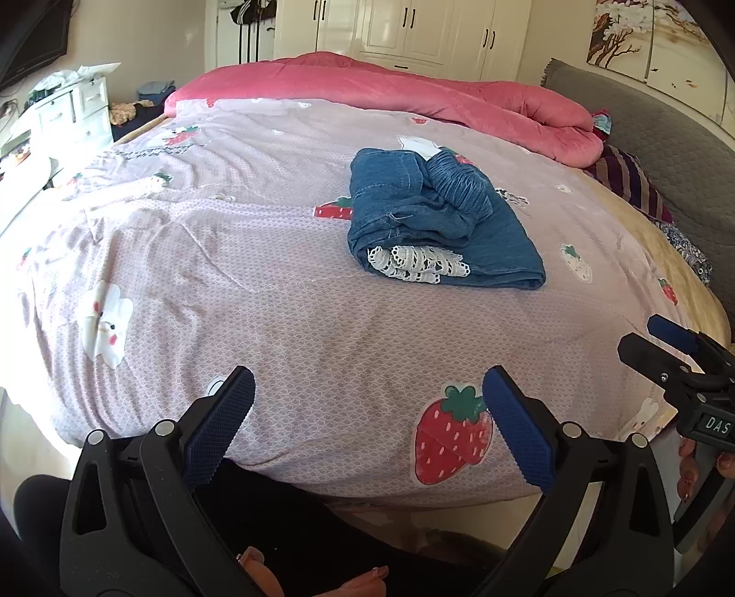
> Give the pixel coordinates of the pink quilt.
[391, 91]
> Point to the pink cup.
I can't answer that: there isn't a pink cup in the photo.
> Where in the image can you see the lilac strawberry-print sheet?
[274, 276]
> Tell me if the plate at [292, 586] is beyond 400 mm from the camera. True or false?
No plate in view, so I can't say.
